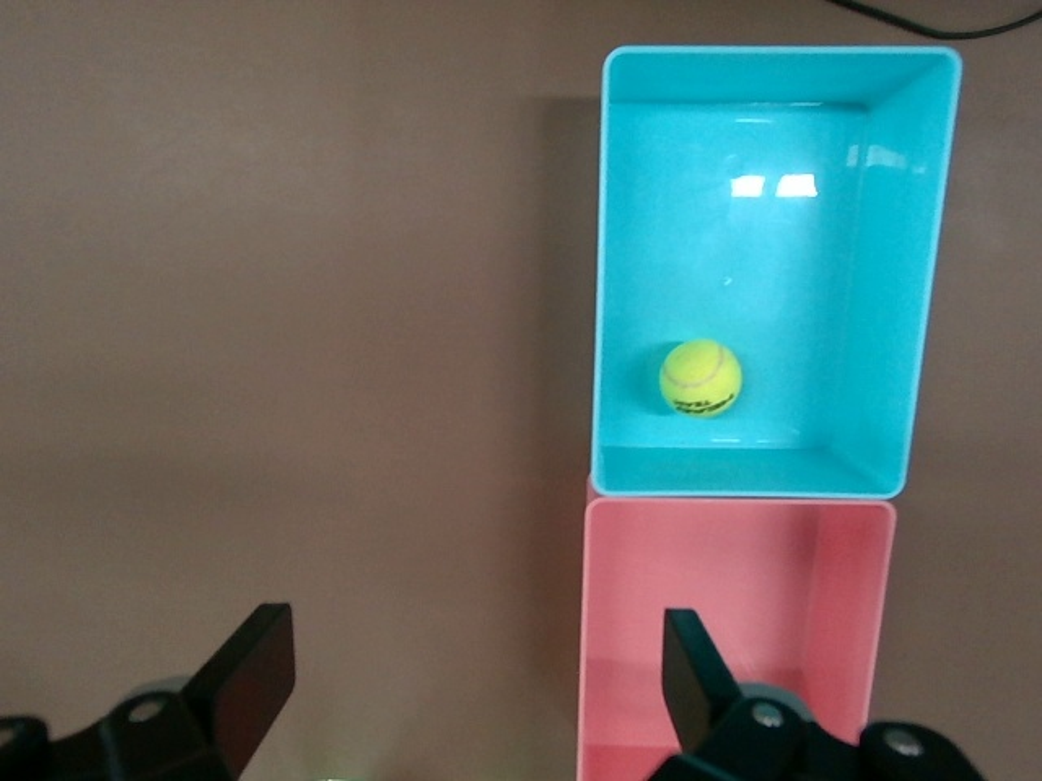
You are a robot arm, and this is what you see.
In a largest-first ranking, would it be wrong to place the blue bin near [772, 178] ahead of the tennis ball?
no
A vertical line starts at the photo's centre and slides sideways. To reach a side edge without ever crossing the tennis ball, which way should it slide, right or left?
left
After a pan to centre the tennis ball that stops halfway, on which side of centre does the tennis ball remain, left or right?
right
